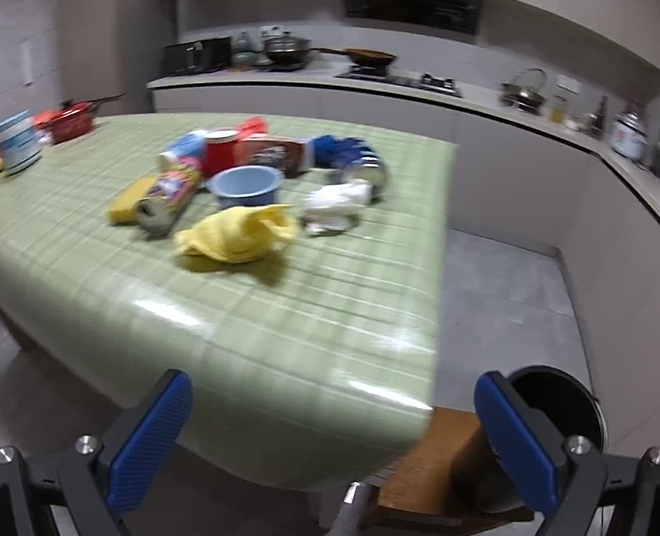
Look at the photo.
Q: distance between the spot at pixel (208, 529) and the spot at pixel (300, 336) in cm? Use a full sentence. A string stretched from the spot at pixel (208, 529) to the spot at pixel (300, 336) would measure 90.7 cm.
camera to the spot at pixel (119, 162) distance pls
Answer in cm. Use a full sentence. The camera is separated from the spot at pixel (119, 162) by 54.1 cm.
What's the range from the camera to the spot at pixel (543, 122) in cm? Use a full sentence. The camera sees the spot at pixel (543, 122) at a depth of 142.8 cm.
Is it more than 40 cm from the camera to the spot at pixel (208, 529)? yes
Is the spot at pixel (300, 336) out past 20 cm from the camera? yes
